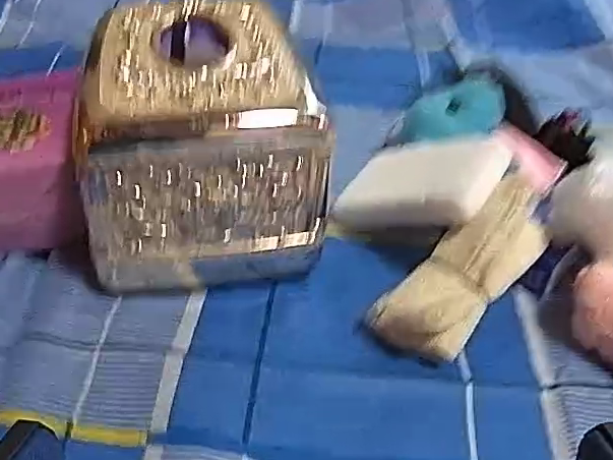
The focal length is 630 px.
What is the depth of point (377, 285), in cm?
33.4
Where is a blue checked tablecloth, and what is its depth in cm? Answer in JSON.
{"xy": [332, 444], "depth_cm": 25.3}
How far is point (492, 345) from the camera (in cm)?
30.1
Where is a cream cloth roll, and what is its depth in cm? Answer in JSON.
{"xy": [465, 281], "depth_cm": 29.4}
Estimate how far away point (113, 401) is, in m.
0.262
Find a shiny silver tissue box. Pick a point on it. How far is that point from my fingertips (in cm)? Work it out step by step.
Where the fingertips would meet: at (322, 411), depth ≈ 12.9 cm
Shiny silver tissue box: at (205, 159), depth ≈ 27.0 cm
Forward = object depth - fingertip depth = 27.0 - 12.9 = 14.1 cm
Right of the fingertips ≈ -5.0 cm
Down from the fingertips ≈ -7.2 cm
Total distance = sqrt(forward^2 + right^2 + down^2) = sqrt(14.1^2 + (-5.0)^2 + (-7.2)^2) = 16.6 cm
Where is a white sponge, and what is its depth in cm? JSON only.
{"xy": [424, 184], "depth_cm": 32.6}
